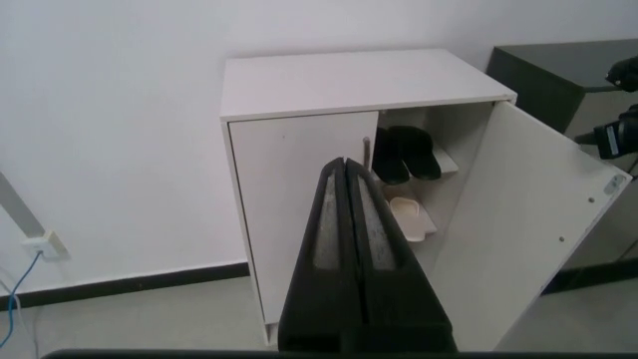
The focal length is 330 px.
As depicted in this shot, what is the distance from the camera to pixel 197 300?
3.365ft

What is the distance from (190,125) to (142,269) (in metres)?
0.532

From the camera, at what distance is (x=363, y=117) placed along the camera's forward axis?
511 millimetres

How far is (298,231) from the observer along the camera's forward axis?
0.640 m

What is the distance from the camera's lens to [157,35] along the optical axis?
62.2 cm

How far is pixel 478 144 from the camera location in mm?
628

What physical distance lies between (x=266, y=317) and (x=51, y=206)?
59.6 cm

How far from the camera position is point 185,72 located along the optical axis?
2.204 feet

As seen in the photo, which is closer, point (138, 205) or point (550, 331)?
point (138, 205)

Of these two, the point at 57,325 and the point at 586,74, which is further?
the point at 57,325

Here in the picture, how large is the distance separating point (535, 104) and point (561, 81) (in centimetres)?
6.4

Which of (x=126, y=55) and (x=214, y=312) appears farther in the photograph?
(x=214, y=312)

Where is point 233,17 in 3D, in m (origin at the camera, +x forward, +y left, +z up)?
(0.628, 0.163, 0.318)

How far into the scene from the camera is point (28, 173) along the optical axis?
0.740 metres

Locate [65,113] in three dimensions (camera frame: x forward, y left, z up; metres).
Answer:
(0.676, 0.524, 0.145)

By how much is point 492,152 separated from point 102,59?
0.759 meters

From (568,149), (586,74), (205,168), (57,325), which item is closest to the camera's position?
(568,149)

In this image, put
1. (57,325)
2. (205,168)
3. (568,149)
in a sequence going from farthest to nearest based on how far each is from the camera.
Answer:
(57,325) > (205,168) > (568,149)

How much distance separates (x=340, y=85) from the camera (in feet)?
1.811

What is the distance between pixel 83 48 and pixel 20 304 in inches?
33.55

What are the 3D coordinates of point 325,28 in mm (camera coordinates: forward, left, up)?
(671, -14, 316)

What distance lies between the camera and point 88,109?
0.679m

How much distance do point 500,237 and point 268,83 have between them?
0.517m
